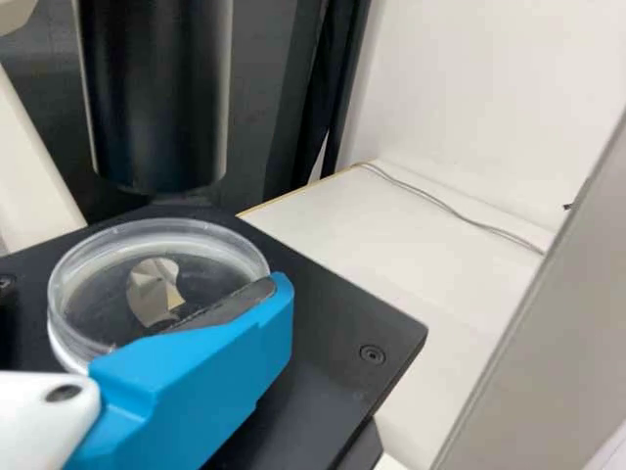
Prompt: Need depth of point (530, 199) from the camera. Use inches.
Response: 32.2 inches

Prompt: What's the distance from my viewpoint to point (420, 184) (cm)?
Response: 89.6 centimeters

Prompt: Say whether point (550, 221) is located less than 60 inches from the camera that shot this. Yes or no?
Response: yes

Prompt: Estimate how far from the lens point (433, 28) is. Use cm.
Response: 83.5 centimeters

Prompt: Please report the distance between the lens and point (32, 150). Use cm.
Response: 25.8 centimeters

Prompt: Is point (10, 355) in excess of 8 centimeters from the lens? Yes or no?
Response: yes

